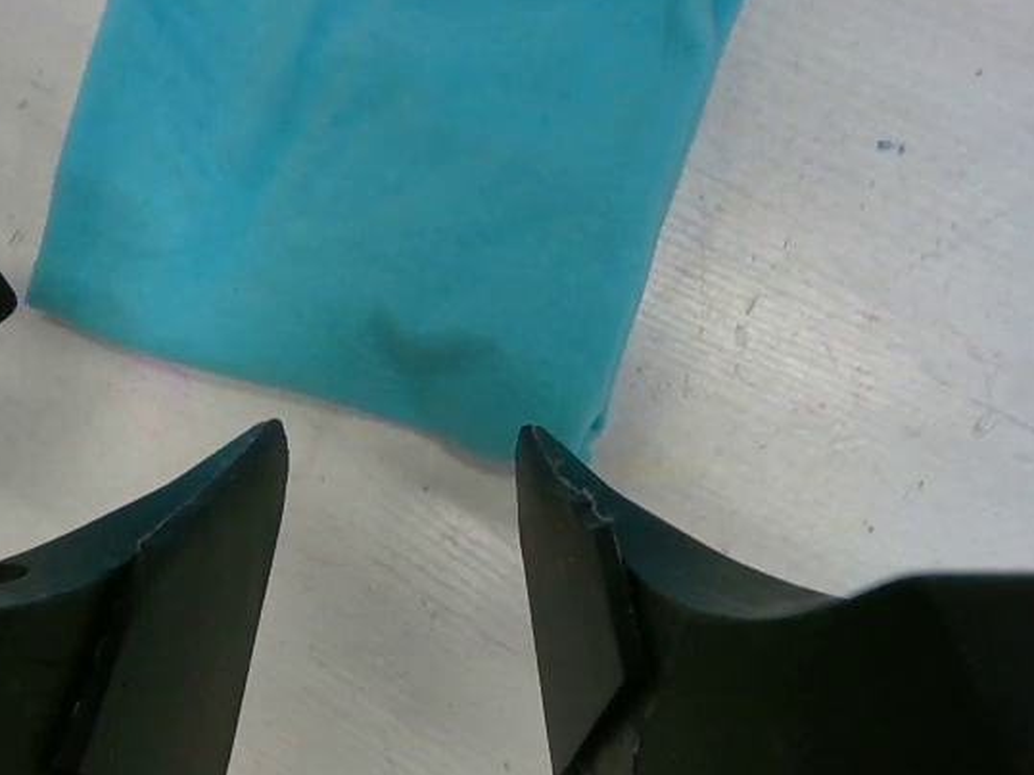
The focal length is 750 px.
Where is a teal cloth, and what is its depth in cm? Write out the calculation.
Location: (384, 123)
Opposite edges: (105, 15), (673, 185)
Span in the image = √((673 - 105)² + (185 - 15)²) = 593 px
True span ≈ 17.7 cm
Depth = focal length × true span / span in the image = 750 × 17.7 / 593 = 22.4 cm
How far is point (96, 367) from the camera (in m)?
0.25
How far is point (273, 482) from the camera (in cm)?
14.4
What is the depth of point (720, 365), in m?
0.21
